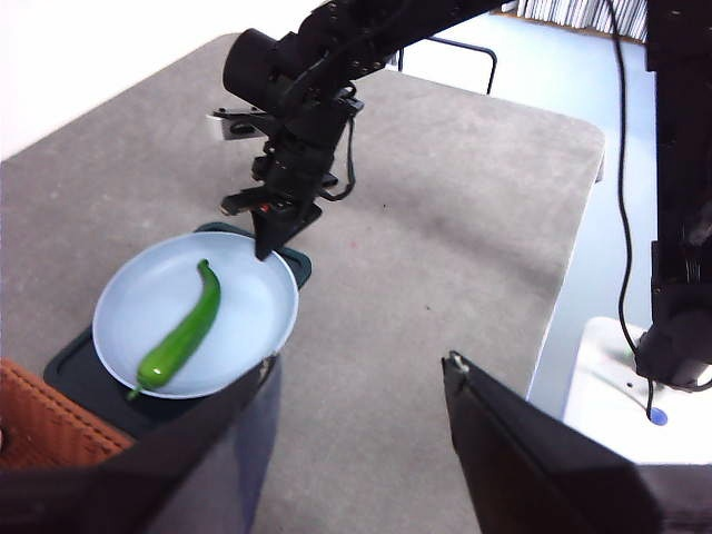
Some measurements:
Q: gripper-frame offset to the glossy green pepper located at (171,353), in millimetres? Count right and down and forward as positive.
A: (-189, +180, +329)
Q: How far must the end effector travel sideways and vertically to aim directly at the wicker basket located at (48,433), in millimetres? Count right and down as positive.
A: (-269, +211)
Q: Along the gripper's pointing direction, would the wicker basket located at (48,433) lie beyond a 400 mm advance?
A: no
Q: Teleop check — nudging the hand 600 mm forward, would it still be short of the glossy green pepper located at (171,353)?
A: no
